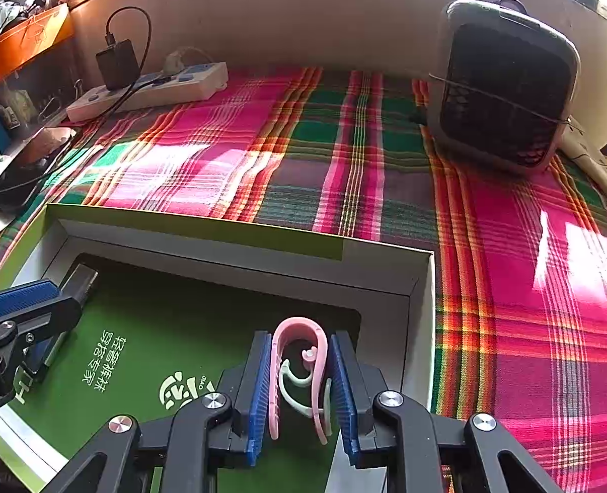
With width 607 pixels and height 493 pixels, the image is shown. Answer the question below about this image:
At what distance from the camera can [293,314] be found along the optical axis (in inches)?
5.59

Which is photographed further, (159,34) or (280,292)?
(159,34)

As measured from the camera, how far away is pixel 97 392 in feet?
0.382

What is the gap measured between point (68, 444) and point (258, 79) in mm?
404

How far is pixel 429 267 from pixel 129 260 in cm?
16.4

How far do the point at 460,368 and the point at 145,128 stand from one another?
0.347 metres

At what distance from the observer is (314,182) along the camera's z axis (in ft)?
0.682

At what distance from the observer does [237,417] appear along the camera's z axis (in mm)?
69

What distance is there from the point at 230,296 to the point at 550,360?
0.579ft

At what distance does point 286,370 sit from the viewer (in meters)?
0.110

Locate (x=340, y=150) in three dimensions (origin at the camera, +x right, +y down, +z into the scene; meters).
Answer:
(0.029, -0.076, 0.234)

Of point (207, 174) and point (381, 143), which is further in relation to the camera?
point (381, 143)

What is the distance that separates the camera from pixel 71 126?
0.341 m

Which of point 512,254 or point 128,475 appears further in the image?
point 512,254

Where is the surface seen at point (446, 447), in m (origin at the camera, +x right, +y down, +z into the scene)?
(0.036, 0.050, 0.059)

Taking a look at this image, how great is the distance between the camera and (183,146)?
250 millimetres

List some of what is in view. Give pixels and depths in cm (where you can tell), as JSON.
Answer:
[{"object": "orange tray", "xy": [23, 42]}, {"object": "small dark fan heater", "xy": [501, 86], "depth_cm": 16.9}, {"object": "pink clip", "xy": [300, 358]}]

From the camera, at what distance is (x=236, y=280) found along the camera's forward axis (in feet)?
0.505
